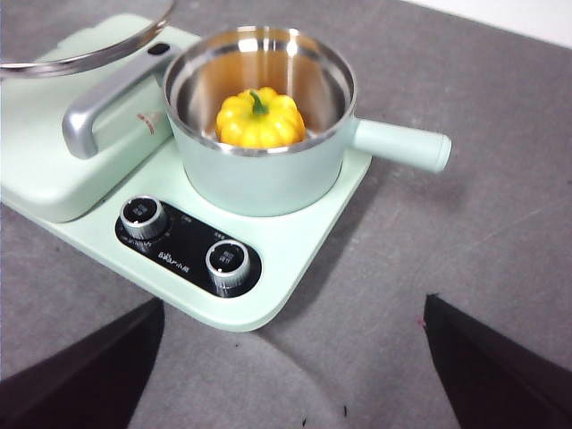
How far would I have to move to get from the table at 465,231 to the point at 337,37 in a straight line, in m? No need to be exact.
0.37 m
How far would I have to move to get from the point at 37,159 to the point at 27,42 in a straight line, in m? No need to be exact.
0.37 m
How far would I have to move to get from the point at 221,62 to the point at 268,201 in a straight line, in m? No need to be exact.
0.14 m
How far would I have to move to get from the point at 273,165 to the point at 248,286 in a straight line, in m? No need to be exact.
0.10 m
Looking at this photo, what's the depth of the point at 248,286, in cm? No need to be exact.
31 cm
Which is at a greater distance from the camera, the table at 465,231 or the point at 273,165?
The table at 465,231
